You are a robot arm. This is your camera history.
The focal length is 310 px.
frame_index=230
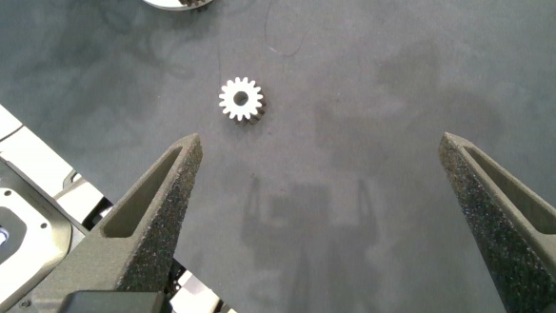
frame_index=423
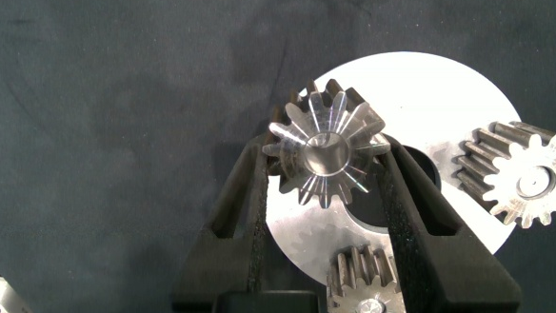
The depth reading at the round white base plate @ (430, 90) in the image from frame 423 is 5.5 inches.
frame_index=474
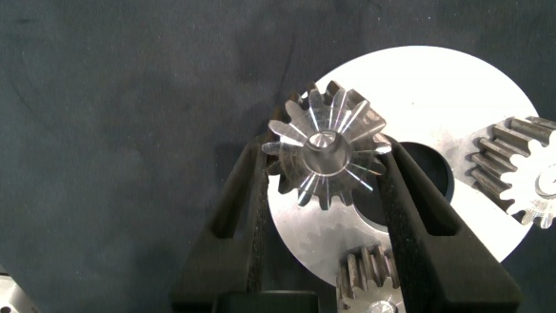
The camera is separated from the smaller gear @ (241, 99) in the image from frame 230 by 12.1 inches.
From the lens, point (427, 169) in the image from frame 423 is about 6.2 inches away.
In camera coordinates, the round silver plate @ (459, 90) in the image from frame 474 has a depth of 5.3 inches.
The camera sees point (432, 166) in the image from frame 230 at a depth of 11.7 inches.
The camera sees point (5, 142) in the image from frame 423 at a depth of 7.2 inches.
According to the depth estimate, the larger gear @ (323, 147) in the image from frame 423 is 4.0 inches from the camera.
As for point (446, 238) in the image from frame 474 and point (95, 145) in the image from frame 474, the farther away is point (95, 145) in the image from frame 474.
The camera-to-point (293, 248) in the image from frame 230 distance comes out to 12.1 inches.
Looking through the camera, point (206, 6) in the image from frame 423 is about 5.8 inches away.
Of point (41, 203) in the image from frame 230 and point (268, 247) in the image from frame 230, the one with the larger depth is point (41, 203) in the image from frame 230.
